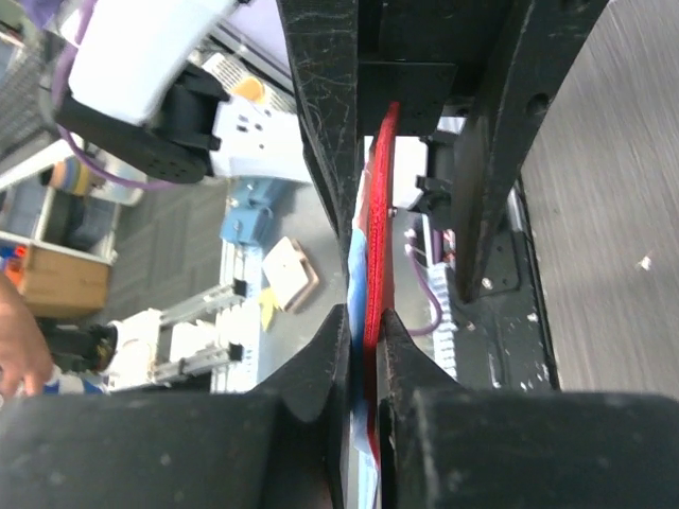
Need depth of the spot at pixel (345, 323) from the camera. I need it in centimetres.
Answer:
12.2
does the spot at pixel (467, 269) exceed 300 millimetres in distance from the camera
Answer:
no
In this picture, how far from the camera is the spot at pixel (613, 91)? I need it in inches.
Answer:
18.9
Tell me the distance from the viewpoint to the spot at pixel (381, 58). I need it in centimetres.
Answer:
15.9
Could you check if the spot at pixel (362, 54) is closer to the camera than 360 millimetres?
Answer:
yes
